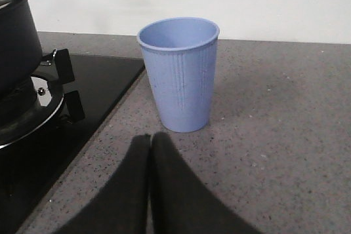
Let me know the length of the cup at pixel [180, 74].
12.3 cm
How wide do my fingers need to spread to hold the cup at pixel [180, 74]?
6.5 cm
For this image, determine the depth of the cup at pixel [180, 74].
29.5 cm
